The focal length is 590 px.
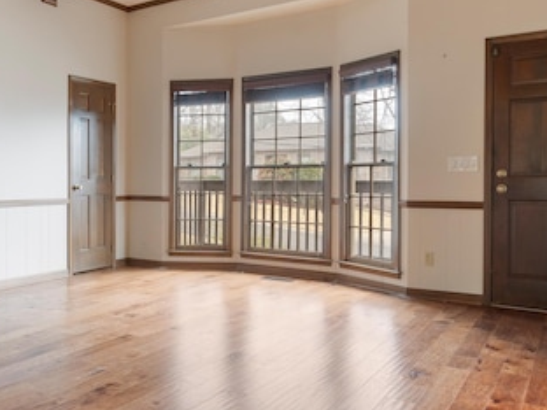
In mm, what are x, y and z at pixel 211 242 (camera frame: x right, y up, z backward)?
(-722, -421, -6657)

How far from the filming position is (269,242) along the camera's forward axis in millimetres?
6451

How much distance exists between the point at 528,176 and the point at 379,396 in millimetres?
2644

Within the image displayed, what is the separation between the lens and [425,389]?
3.05 metres

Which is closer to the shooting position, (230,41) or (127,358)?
(127,358)

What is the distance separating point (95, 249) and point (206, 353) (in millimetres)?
3260

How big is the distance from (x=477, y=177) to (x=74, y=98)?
3.88 m

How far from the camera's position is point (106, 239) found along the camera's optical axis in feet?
21.2

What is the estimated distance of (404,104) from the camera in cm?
528

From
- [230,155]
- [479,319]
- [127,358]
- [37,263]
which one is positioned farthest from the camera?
[230,155]

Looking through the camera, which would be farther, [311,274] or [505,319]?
[311,274]

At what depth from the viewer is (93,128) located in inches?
246

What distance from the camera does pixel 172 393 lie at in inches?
110

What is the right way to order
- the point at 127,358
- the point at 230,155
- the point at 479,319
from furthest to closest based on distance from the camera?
the point at 230,155, the point at 479,319, the point at 127,358

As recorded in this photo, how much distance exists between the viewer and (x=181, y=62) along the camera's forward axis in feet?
21.4

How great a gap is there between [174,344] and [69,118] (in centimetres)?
320

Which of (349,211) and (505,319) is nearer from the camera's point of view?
(505,319)

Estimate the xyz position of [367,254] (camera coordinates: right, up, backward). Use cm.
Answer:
(84, -46, -579)

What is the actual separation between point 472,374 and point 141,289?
2958mm

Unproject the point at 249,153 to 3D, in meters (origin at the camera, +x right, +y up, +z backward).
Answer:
(-0.28, 0.57, -6.47)

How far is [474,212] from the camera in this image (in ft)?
16.5

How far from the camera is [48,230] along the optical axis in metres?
5.63

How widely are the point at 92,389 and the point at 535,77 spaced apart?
392 centimetres
